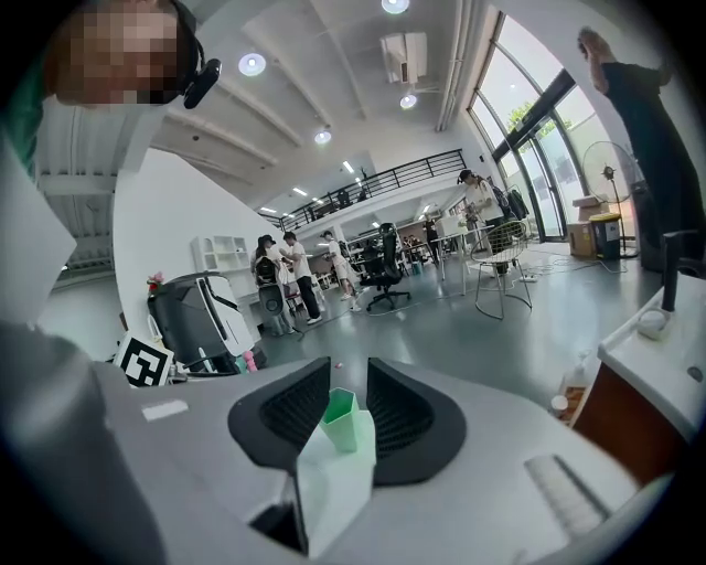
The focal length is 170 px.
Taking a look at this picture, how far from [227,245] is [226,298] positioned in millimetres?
1826

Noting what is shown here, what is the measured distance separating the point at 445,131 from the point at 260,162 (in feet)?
22.564

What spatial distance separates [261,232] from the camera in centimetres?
347.5

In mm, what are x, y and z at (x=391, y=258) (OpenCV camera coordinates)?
(541, -211, 2173)

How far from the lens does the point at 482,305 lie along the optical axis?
4.421 feet

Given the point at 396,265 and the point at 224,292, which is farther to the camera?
the point at 396,265

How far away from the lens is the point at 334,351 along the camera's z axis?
1469mm

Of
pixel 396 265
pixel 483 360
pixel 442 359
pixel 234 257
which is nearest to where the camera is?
pixel 483 360

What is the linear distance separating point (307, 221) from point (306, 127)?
11.369ft

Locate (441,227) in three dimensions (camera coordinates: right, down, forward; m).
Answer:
(1.265, -0.647, 2.099)

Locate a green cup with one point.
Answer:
[341, 416]

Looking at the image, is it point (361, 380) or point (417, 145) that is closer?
point (361, 380)

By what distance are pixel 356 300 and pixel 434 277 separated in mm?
1550

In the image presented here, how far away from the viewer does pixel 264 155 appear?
4988 millimetres

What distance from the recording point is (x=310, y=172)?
19.489ft

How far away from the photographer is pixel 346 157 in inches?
214.58

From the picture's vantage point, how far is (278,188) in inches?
251.71

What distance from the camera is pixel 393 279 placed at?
7.102 ft
